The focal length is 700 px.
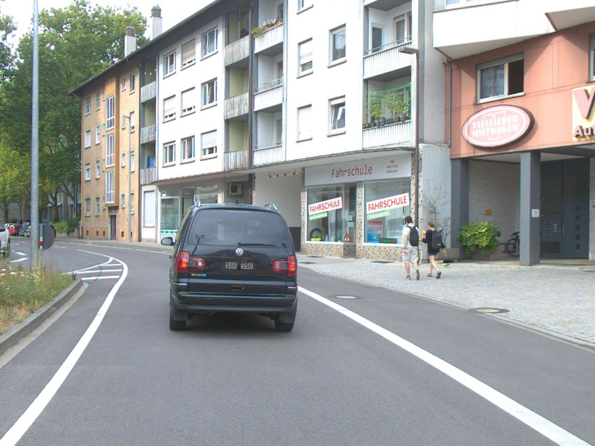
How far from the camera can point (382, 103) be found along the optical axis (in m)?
28.2

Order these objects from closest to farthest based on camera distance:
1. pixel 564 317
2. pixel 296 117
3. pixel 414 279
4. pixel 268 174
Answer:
pixel 564 317
pixel 414 279
pixel 296 117
pixel 268 174

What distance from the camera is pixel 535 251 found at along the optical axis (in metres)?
22.7

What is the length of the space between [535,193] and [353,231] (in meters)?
8.81

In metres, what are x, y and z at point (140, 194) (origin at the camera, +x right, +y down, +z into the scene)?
(-11.24, -1.98, 49.76)

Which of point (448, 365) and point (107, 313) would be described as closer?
point (448, 365)

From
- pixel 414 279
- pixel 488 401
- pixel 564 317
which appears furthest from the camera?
pixel 414 279

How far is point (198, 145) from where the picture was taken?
136 ft

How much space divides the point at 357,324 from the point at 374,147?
15.4 meters

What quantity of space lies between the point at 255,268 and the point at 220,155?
101 ft

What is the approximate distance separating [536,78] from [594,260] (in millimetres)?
6229

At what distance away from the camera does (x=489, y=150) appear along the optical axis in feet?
78.8

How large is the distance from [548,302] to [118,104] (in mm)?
45177

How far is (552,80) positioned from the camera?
2187 centimetres

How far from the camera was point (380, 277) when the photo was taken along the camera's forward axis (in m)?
20.2

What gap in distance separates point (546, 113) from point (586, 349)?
1394cm

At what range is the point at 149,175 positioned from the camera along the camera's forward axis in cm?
4812

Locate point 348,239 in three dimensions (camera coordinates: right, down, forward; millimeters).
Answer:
(2125, 668, 29102)

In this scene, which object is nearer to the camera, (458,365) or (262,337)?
(458,365)

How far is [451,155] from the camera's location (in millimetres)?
25488

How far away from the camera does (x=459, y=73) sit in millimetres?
25222

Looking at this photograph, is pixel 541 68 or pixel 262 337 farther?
pixel 541 68

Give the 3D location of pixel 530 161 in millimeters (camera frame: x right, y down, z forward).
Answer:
(7482, -1877, 22633)
